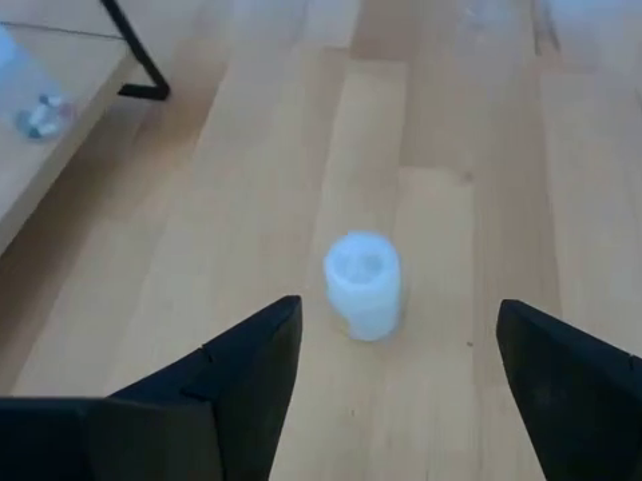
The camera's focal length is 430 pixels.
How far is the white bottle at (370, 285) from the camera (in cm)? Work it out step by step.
Actual size ~ 3.1 cm
Opposite edges: (328, 285), (400, 285)
Apparent size = 400 - 328 = 72 px
Distance from the camera = focal length * actual size / apparent size = 430 * 3.1 / 72 = 18.5 cm
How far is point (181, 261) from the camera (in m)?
0.26
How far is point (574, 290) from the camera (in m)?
0.23
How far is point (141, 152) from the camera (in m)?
0.30
